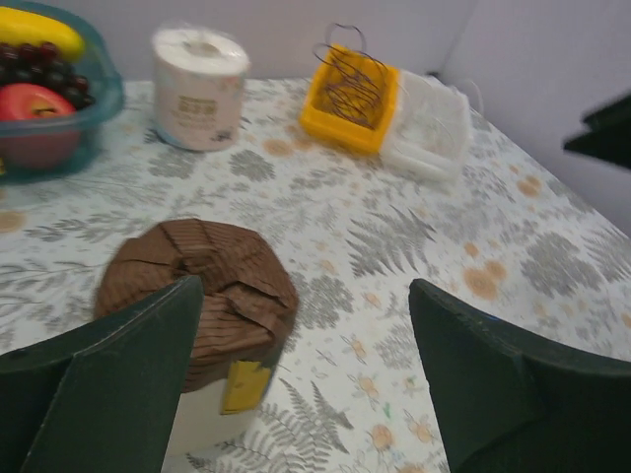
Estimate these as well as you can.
> depth from camera for the brown-capped container at (213, 286)
Roughly is fine. Say it as you would aloud.
twenty-three centimetres
> If you stretched a string from the surface at (103, 426) straight to the brown-capped container at (213, 286), how long would it be? Roughly is fine. Say it as you would aloud.
fifteen centimetres
> Find the depth of the surface at (361, 273). Roughly is fine. Say it as you would aloud.
forty-two centimetres
> From the camera, how far is the surface at (290, 410)? Roughly is fine. Say it as you would aloud.
thirty-one centimetres
> What's the distance to the surface at (154, 146) from the camera position? Roughly is fine. Say it as you would aloud.
forty-seven centimetres
> Need depth of the surface at (468, 330) from the camera. Roughly is fine. Say it as you would aloud.
ten centimetres
